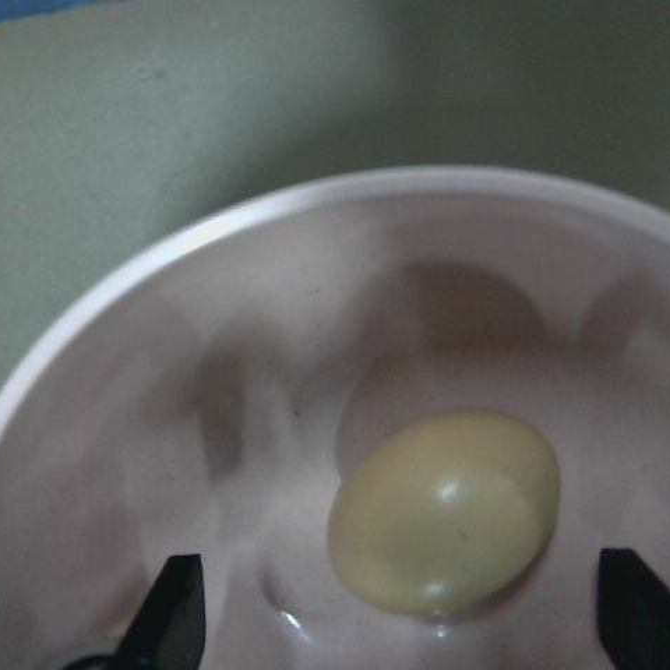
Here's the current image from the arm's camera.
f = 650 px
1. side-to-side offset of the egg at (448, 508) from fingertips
Right by 1.0 cm
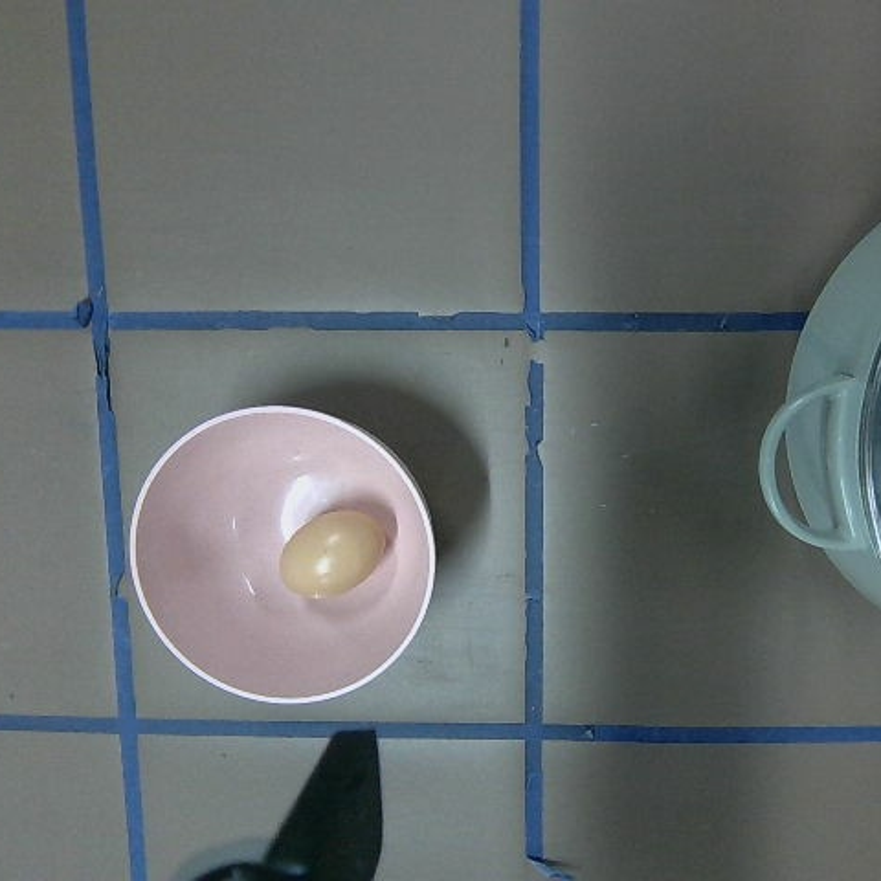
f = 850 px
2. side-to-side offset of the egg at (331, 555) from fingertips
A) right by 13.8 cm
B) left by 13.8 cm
B)
